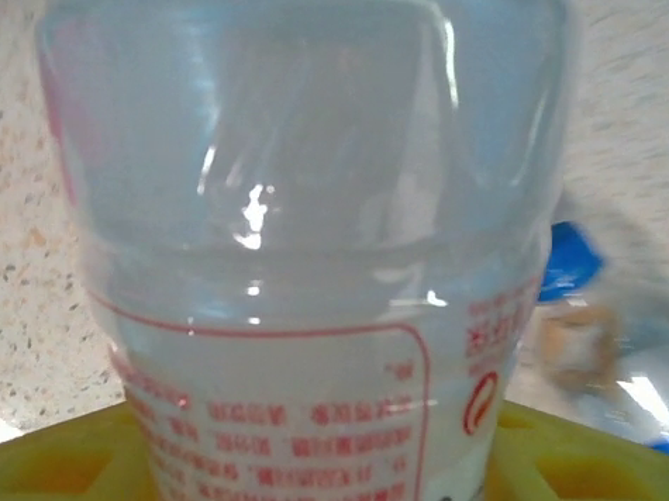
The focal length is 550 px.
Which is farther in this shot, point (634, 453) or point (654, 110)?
point (654, 110)

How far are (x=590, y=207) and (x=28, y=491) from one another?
0.232 meters

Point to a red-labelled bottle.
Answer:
[309, 163]

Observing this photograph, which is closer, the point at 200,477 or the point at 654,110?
the point at 200,477

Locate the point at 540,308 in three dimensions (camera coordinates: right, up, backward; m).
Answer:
(0.086, -0.024, -0.235)

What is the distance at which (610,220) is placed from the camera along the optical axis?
240 millimetres

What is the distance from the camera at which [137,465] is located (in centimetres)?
6.6

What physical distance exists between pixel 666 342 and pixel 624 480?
0.703 ft

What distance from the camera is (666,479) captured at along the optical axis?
65 millimetres

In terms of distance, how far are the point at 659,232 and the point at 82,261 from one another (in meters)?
0.240

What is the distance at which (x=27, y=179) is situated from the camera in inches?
7.65

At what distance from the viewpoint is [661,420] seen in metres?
0.195

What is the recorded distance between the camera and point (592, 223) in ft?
0.783

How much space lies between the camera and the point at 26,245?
19.5 centimetres

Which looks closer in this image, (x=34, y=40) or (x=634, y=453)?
(x=634, y=453)

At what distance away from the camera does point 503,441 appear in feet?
0.239

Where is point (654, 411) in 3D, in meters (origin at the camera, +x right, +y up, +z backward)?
(0.112, -0.056, -0.198)
